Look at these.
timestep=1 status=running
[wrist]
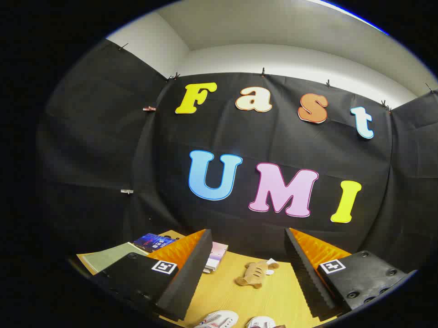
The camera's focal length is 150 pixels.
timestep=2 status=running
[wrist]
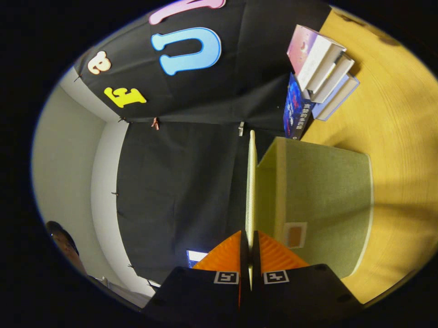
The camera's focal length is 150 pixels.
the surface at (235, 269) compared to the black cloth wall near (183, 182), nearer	surface at (235, 269)
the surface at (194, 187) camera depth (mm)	1028
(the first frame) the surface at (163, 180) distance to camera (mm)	1044
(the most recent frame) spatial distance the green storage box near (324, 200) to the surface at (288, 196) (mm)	51
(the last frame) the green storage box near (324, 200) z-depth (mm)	143
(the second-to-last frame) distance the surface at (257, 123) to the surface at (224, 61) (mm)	865
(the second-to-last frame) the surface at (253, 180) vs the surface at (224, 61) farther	surface at (224, 61)
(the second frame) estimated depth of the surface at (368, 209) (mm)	127
